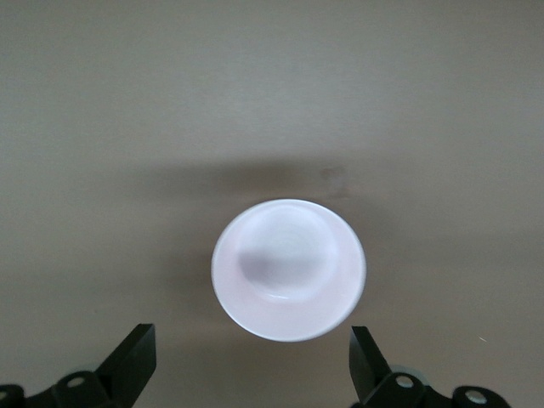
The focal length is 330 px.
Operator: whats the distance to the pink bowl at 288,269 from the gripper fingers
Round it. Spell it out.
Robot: Six inches
